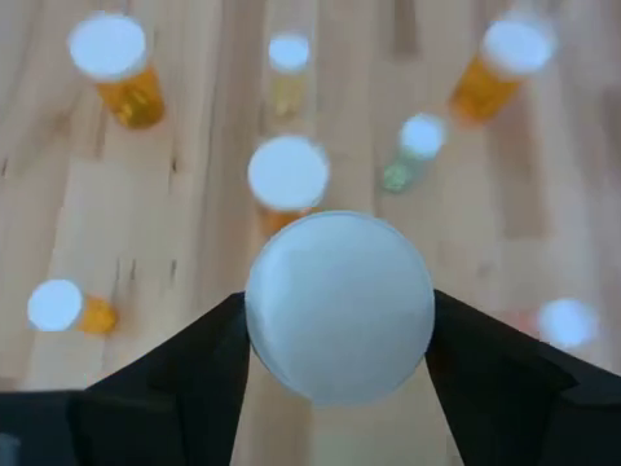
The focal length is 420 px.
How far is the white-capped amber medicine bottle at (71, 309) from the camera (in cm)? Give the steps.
Actual size ~ 2.3 cm
Opposite edges: (71, 329), (73, 284)
Size in the image = sqrt((73 - 71)**2 + (329 - 284)**2) = 45 px
Depth = focal length * actual size / size in the image = 420 * 2.3 / 45 = 21.5 cm
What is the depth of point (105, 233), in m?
0.290
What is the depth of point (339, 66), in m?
0.346
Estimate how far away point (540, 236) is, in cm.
31.6
